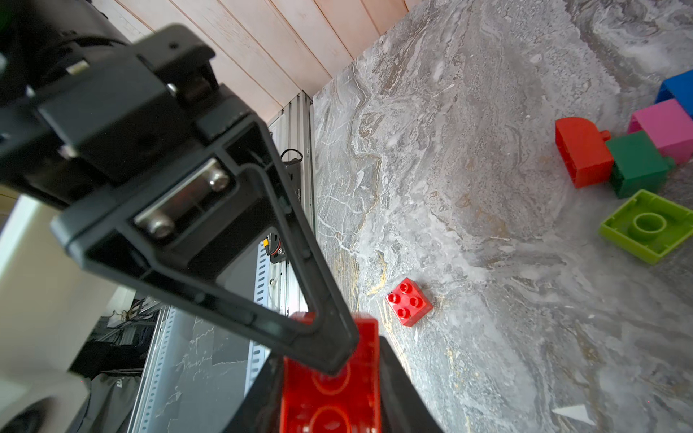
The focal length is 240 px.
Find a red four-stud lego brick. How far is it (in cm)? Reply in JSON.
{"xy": [410, 304], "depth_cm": 23.3}
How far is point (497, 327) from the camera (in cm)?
20.3
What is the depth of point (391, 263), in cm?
28.5
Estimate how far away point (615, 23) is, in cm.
22.5
